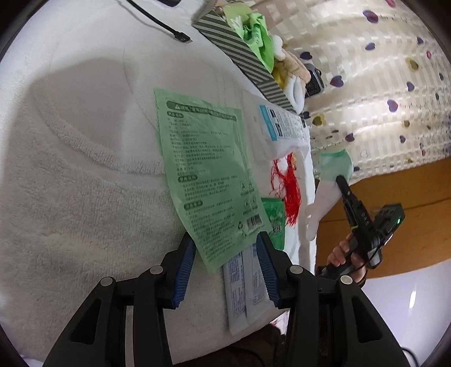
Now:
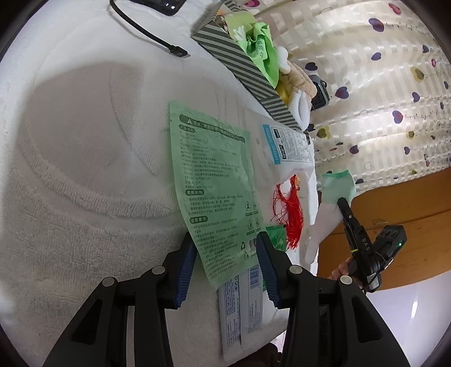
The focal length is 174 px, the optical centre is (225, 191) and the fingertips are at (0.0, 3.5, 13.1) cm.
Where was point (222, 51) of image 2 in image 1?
[220, 38]
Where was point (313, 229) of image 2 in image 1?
[312, 208]
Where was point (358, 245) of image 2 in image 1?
[358, 220]
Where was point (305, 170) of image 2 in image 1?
[301, 149]
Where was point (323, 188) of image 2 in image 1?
[322, 167]
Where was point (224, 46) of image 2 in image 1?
[222, 34]
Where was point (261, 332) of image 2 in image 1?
[266, 305]
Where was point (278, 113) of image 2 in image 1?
[273, 96]
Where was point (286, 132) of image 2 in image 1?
[281, 112]
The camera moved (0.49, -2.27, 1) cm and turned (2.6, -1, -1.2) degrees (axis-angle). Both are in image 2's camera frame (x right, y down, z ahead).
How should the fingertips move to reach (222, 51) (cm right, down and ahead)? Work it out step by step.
Same point in image 1: (220, 38)
Lens distortion: too large to triangulate
Depth by eye ≈ 16.5 cm
Right of the camera ≈ -0.4 cm
Down from the camera ≈ -17.5 cm
From the fingertips = (right, down, depth) − fingertips = (-0.4, -17.5, 16.5) − (0.0, 3.5, 13.1) = (-0.4, -21.0, 3.4) cm
If I closed now, would that point be between the fingertips? no
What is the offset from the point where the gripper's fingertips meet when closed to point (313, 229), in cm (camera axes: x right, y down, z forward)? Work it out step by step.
Same point in image 1: (312, 208)
Lens distortion: too large to triangulate
Depth by eye ≈ 29.4 cm
Right of the camera ≈ 16.8 cm
Down from the camera ≈ 7.2 cm
From the fingertips = (right, down, depth) − fingertips = (16.8, 7.2, 29.4) − (0.0, 3.5, 13.1) = (16.8, 3.7, 16.3) cm
If I closed now, would that point be between the fingertips? no
